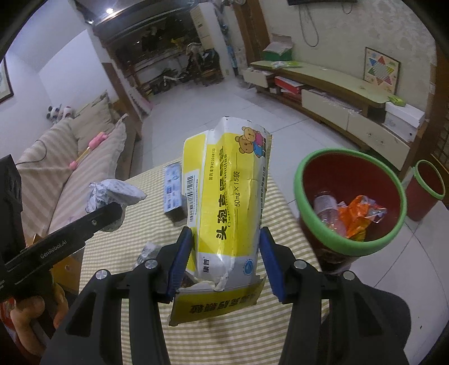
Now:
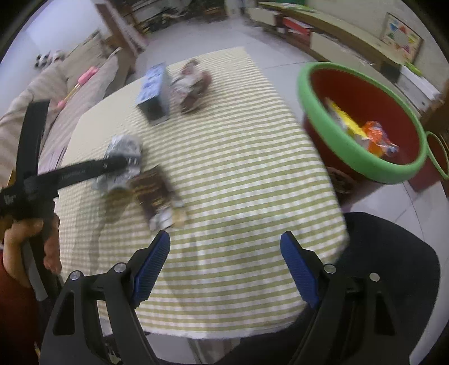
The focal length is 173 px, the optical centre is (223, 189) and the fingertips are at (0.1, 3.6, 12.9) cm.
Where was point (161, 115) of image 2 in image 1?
[183, 217]
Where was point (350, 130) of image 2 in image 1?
[340, 215]
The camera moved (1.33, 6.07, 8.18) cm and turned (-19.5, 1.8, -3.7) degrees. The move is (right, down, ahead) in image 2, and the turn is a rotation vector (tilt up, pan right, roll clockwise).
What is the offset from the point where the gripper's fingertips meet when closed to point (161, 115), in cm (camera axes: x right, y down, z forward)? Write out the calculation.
In image 1: (183, 217)
Lens distortion: too large to triangulate
Estimated depth ≈ 25.5 cm
Right of the camera ≈ -10.4 cm
Down from the camera ≈ -12.4 cm
Offset = (right, down, depth) − fingertips = (-10.4, -12.4, 25.5) − (0.1, 3.6, 12.9) = (-10.5, -16.0, 12.6) cm
Would closing now pinch that exact spot? no
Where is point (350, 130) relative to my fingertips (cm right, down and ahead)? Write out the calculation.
In image 1: (340, 215)
Lens distortion: too large to triangulate
Estimated depth ≈ 20.2 cm
Right of the camera ≈ 19.6 cm
Down from the camera ≈ -9.2 cm
Offset = (right, down, depth) − fingertips = (19.6, -9.2, 20.2) − (0.1, 3.6, 12.9) = (19.5, -12.8, 7.3) cm
Would closing now pinch that exact spot? no
